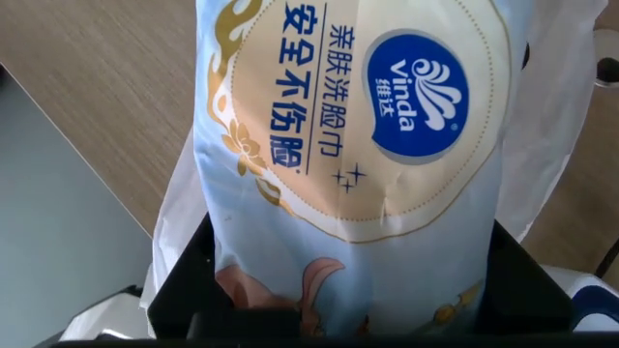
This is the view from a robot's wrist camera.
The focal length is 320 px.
I need the actual distance from the spot at (278, 95) to the spot at (280, 104), not the on-screen one.
2 mm
Estimate the real-world distance between the spot at (169, 325) and the spot at (160, 195).
1: 1844 mm 2: 198 mm 3: 876 mm 4: 416 mm
2
Say whether the spot at (156, 184) sits closer to the lens than the spot at (358, 188) does.
1: No 2: Yes
1
